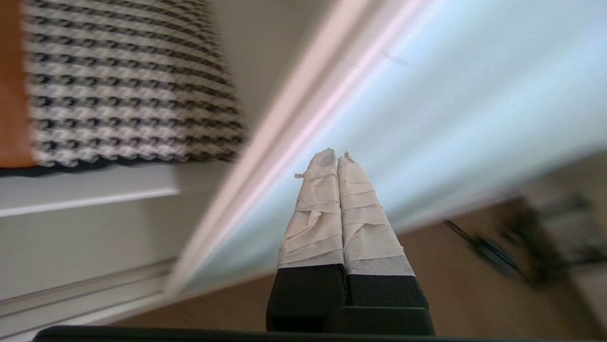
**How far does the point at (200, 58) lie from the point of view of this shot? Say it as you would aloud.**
forty-four centimetres

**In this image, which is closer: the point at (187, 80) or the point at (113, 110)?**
the point at (113, 110)

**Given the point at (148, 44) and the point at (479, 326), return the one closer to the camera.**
the point at (148, 44)

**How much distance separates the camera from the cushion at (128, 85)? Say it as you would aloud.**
thirty-six centimetres

